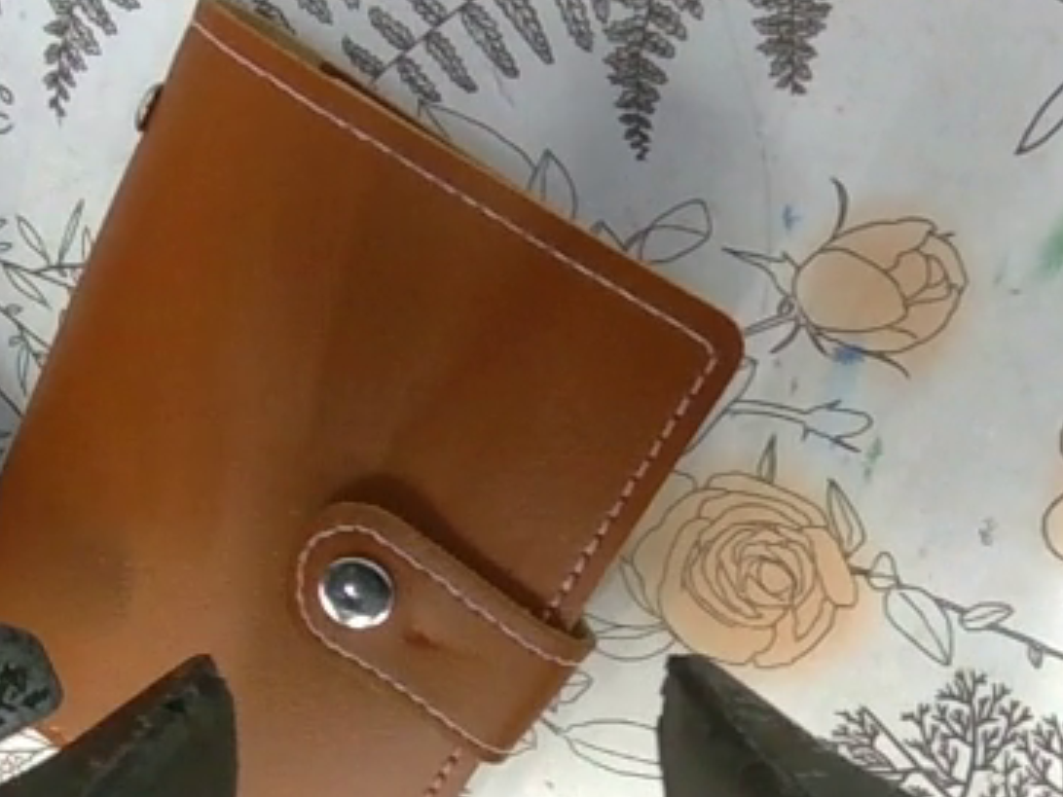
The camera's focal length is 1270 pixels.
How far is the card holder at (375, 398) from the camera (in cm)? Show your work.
Physical size ~ 8.2 cm
Opposite edges: (61, 322), (583, 655)
Size in the image = sqrt((583 - 61)**2 + (655 - 322)**2) = 619 px
Distance = focal length * physical size / size in the image = 1270 * 8.2 / 619 = 16.8 cm
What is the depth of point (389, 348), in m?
0.15
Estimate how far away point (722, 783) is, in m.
0.12
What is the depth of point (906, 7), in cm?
14.0
